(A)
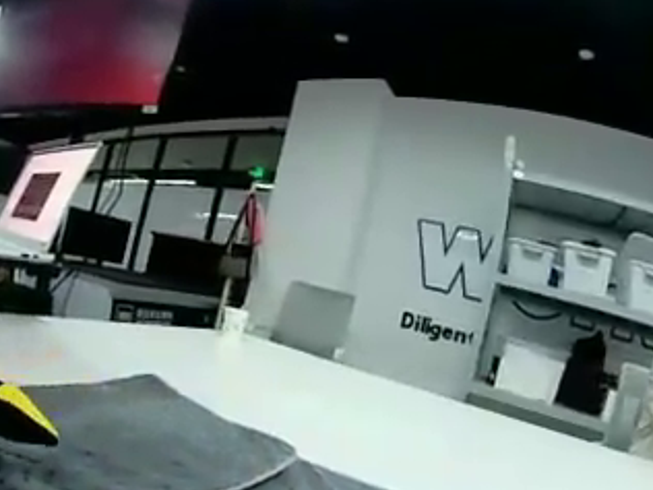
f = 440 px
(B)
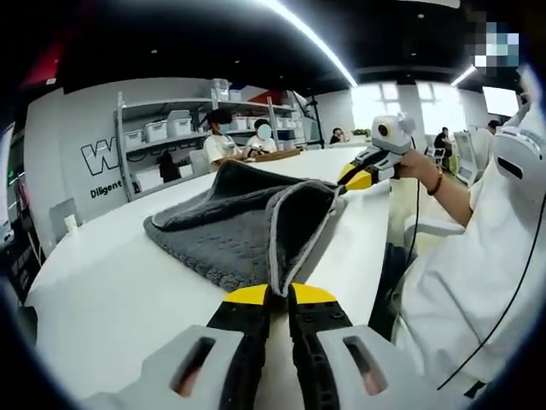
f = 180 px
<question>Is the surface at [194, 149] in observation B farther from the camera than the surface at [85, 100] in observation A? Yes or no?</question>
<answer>yes</answer>
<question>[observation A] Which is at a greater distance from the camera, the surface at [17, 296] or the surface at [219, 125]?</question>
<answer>the surface at [219, 125]</answer>
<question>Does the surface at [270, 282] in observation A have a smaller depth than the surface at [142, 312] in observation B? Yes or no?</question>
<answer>no</answer>
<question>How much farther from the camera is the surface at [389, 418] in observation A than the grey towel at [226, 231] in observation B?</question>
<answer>48 centimetres</answer>
